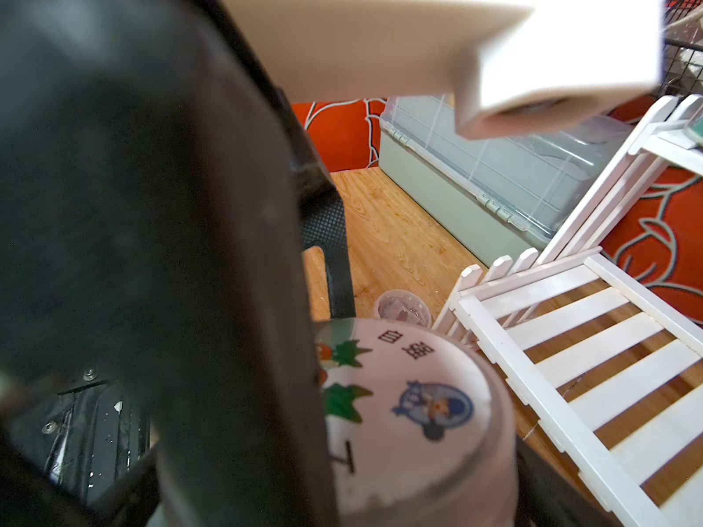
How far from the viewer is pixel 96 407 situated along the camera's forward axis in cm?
29.1

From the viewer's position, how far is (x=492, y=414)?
0.068 m

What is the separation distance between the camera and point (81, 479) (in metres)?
0.254

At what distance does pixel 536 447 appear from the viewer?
0.333 metres

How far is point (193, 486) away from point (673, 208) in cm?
67.4

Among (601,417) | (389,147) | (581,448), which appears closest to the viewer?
(581,448)

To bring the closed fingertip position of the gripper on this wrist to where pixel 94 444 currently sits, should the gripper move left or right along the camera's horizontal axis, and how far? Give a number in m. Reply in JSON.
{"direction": "left", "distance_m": 0.240}

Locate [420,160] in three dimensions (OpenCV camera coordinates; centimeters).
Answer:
(13.1, -18.4, 56.8)

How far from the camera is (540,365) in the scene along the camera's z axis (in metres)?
0.249

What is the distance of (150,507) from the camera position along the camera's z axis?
0.216 feet

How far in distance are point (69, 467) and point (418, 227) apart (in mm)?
555

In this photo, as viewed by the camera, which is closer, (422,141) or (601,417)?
(601,417)

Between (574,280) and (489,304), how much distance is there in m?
0.125

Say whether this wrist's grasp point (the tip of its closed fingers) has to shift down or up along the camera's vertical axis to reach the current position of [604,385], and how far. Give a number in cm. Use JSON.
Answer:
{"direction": "down", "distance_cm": 4.2}

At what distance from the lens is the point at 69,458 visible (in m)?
0.261

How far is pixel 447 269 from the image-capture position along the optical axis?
510mm

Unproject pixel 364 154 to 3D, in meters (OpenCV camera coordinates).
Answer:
(0.030, -0.263, 0.754)

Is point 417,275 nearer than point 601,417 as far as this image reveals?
No

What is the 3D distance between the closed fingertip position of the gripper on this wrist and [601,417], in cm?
23.2

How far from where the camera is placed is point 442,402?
0.068 m

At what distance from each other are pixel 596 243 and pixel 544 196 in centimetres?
10.3

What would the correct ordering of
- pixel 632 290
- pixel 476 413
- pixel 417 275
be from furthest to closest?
pixel 417 275
pixel 632 290
pixel 476 413

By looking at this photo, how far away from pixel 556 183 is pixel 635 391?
10.70 inches

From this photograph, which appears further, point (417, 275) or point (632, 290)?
point (417, 275)

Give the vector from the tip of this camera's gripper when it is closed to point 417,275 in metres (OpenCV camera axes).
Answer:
(0.110, -0.031, 0.394)

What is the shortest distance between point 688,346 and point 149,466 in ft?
1.390

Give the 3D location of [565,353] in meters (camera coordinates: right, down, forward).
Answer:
(0.183, 0.071, 0.263)
